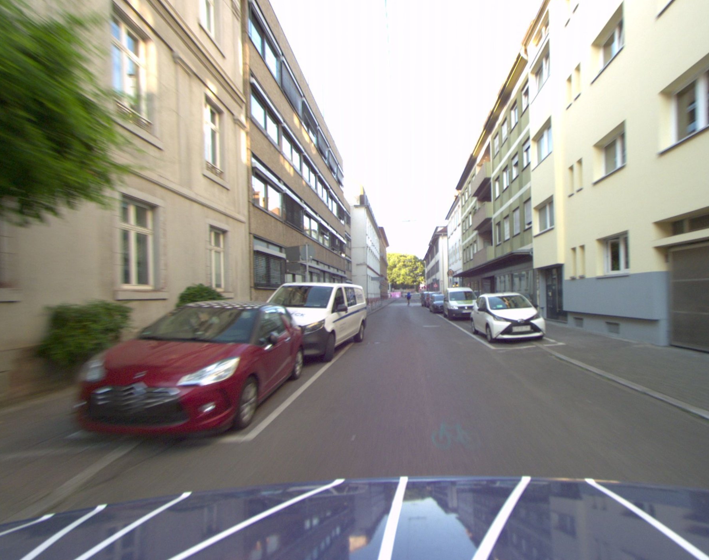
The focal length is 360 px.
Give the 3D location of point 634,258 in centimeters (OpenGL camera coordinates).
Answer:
(710, 55, -824)

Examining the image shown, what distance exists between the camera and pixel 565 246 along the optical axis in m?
12.3

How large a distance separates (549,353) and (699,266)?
3.63 meters

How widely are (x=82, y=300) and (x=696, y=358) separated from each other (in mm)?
11835

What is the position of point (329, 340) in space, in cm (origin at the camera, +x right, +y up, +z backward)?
(-52, -142, -854)

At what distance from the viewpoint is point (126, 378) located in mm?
4036

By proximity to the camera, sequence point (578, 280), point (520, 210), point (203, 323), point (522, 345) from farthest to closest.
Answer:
point (520, 210)
point (578, 280)
point (522, 345)
point (203, 323)

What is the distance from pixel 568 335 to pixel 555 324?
2937mm

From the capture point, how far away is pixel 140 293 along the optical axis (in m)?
8.54

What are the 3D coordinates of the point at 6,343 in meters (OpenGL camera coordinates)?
(-4.73, -0.89, -5.72)

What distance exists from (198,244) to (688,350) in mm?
12131

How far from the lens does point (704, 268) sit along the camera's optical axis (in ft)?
21.2

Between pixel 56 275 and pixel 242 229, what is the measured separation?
693cm

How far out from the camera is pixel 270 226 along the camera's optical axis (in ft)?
51.2

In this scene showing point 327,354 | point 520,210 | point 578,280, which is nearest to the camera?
point 327,354

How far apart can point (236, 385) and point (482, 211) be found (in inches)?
948

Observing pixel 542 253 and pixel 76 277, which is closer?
pixel 76 277

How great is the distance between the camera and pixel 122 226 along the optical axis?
27.3 ft

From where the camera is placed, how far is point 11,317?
581cm

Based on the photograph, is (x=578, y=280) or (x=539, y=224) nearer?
(x=578, y=280)

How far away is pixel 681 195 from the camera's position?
22.0ft

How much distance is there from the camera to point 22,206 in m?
4.00

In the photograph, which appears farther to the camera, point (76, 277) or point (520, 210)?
point (520, 210)
